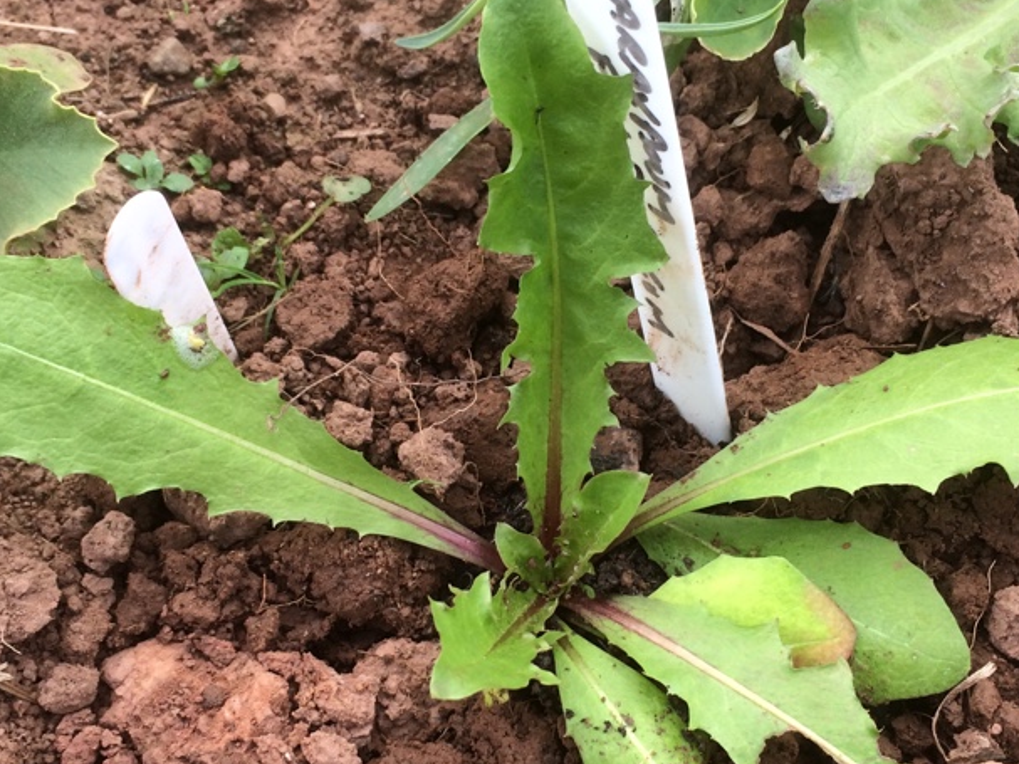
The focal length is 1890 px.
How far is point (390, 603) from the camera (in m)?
0.379
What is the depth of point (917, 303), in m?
0.393
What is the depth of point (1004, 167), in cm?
40.4
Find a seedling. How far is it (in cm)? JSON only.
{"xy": [277, 251], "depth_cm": 42.0}
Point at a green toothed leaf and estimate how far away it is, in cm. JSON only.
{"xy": [564, 235], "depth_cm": 36.2}
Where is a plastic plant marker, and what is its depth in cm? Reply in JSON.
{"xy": [653, 160], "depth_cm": 35.8}
